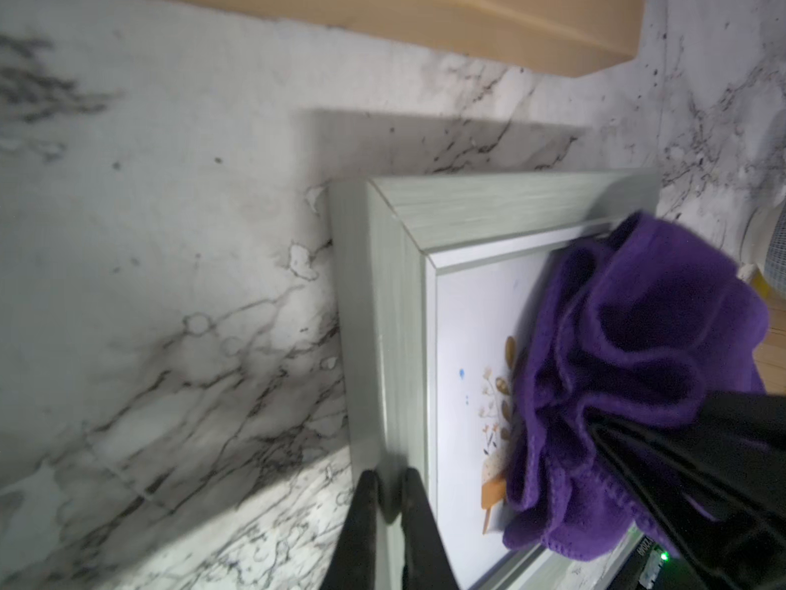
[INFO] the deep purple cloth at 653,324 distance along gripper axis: 2.9 cm
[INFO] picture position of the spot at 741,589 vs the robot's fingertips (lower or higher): lower
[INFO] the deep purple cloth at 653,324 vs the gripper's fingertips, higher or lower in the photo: higher
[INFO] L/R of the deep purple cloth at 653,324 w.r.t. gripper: right
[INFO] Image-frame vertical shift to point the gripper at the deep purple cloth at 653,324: up
